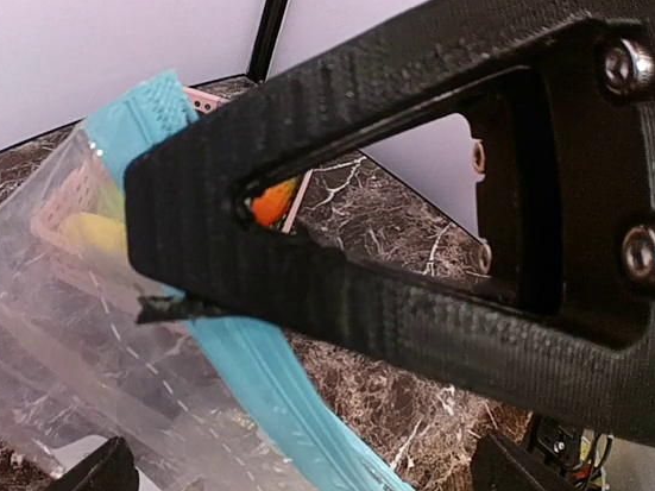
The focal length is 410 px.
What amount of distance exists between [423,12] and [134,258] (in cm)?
4.7

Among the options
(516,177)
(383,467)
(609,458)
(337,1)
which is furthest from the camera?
(337,1)

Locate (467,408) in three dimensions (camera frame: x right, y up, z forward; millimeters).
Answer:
(152, -172, 395)

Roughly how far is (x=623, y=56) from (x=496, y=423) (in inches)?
17.38

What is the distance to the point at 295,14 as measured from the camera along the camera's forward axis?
0.70 meters

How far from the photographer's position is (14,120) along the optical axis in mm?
427

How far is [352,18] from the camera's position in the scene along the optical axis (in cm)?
63.5

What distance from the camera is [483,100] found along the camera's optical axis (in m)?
0.07

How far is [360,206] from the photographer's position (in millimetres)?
562

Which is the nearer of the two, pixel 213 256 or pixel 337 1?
pixel 213 256

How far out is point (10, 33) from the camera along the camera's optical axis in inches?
13.73

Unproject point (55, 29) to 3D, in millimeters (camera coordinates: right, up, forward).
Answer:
(-352, 288, 399)

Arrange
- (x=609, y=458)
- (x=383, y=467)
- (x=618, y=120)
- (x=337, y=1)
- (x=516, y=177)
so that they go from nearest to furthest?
(x=618, y=120) < (x=516, y=177) < (x=383, y=467) < (x=609, y=458) < (x=337, y=1)

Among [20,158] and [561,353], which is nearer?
[561,353]

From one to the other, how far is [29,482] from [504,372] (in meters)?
0.34

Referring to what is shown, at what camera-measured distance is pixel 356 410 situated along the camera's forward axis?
14.05 inches

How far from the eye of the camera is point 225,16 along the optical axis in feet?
2.07

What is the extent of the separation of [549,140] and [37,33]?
0.58 meters

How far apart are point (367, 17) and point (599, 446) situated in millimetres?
729

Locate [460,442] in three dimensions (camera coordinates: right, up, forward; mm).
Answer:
(137, -197, 364)

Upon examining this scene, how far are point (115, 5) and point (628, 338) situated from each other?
0.64m

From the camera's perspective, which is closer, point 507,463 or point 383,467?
point 507,463

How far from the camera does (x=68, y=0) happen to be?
38.8cm
